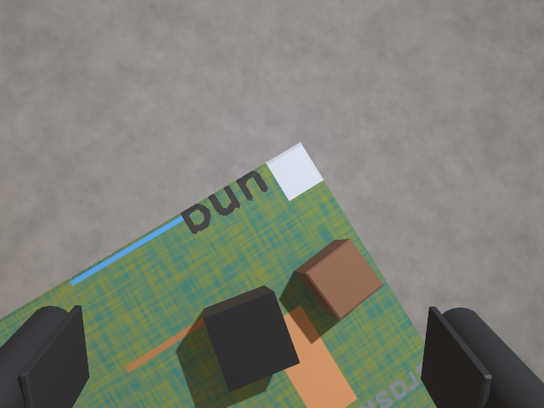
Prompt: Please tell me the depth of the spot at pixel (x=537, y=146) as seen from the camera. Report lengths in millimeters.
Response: 1087 millimeters.

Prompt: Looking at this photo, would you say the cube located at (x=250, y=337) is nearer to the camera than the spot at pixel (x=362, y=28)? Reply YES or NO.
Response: YES.

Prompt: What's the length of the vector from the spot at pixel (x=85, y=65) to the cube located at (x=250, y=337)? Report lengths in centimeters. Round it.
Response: 92 centimeters.

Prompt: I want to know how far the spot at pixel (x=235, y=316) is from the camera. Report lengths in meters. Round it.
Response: 0.20 meters.

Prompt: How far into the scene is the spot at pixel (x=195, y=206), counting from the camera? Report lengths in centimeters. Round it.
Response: 24 centimeters.

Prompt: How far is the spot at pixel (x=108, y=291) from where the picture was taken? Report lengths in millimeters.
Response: 227 millimeters.

